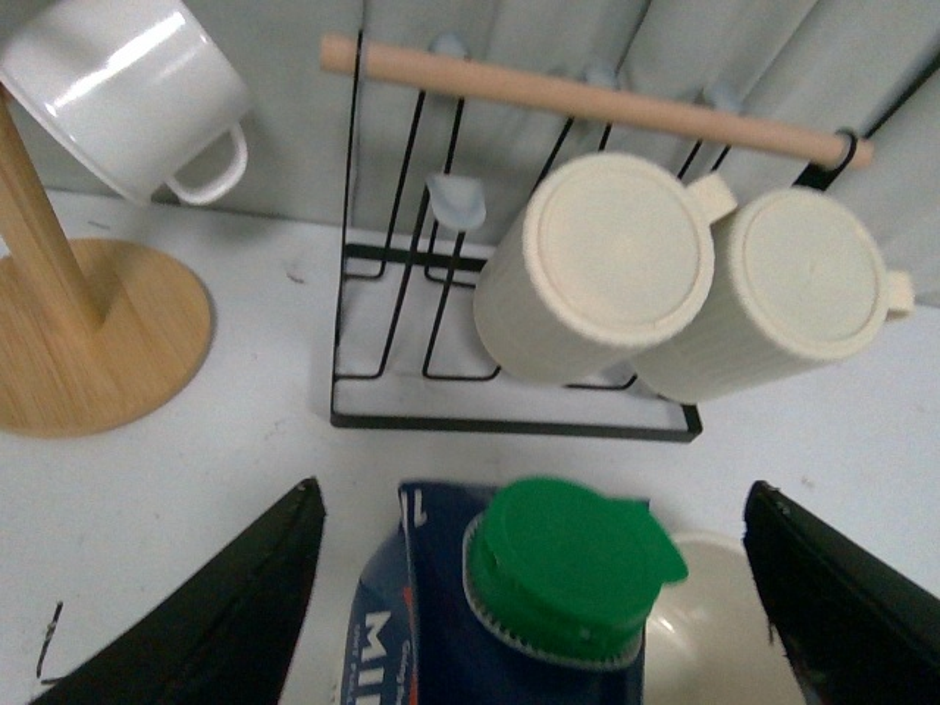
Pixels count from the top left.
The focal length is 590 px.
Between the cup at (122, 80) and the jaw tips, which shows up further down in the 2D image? The jaw tips
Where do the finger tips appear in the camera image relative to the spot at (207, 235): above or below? Below
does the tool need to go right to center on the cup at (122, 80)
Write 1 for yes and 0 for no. 0
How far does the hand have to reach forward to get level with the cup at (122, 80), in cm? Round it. Approximately 15 cm
